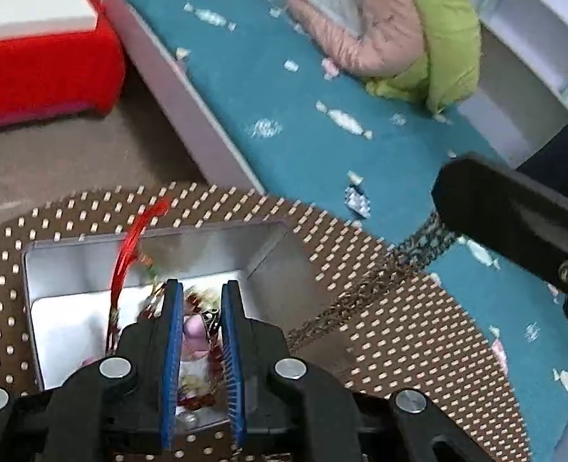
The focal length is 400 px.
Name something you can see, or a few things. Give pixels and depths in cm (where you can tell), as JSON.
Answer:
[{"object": "silver metal box", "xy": [269, 258], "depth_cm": 23.9}, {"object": "chain", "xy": [413, 255]}, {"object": "red tassel", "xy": [134, 246], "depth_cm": 17.0}, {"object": "teal cover", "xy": [330, 101], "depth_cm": 104.4}, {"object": "red ottoman", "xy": [27, 75], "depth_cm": 84.4}]

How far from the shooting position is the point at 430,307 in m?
0.341

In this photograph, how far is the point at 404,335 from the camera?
12.17 inches

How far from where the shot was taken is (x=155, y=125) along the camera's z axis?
1278mm

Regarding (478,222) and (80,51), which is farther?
(80,51)

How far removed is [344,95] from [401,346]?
37.12 inches

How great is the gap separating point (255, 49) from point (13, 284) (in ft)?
3.307

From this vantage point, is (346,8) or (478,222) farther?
(346,8)

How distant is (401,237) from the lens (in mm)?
852

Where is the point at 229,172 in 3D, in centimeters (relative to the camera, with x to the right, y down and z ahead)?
(-11.6, -12.5, 83.0)

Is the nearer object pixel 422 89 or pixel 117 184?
pixel 117 184

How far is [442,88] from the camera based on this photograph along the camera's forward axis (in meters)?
1.185

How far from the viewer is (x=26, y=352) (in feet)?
0.569

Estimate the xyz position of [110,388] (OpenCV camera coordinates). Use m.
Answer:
(-0.033, 0.033, 0.069)

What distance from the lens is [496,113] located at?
141.2 cm

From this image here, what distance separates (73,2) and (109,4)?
0.202m

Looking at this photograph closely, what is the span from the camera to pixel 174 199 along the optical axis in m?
0.278

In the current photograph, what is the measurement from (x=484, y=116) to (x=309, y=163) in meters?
1.062
